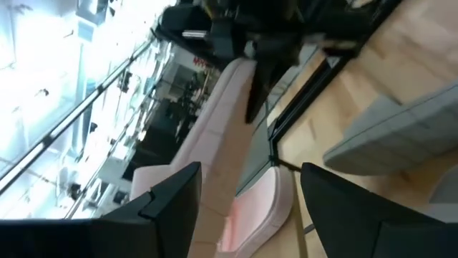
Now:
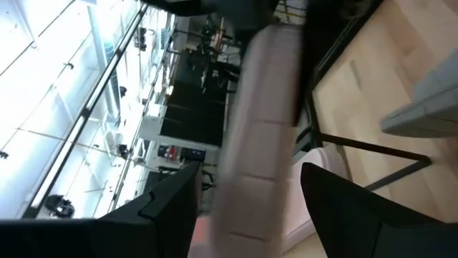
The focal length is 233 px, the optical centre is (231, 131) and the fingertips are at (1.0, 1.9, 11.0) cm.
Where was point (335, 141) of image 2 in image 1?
[289, 167]
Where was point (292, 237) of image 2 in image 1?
[243, 248]
